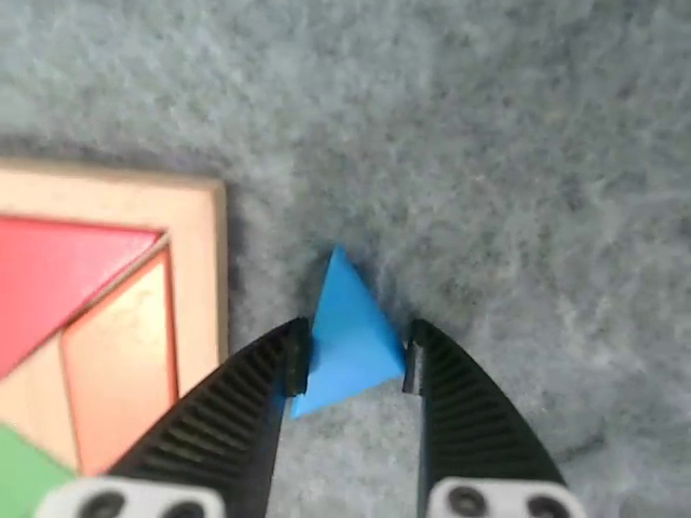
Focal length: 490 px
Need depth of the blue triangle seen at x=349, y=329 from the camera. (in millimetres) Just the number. 108
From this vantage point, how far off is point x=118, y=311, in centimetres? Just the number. 11.0
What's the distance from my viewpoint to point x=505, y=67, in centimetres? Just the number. 9.4
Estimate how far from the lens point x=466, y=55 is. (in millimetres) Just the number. 93
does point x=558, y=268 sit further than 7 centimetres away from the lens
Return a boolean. true
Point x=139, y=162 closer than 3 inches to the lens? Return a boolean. false
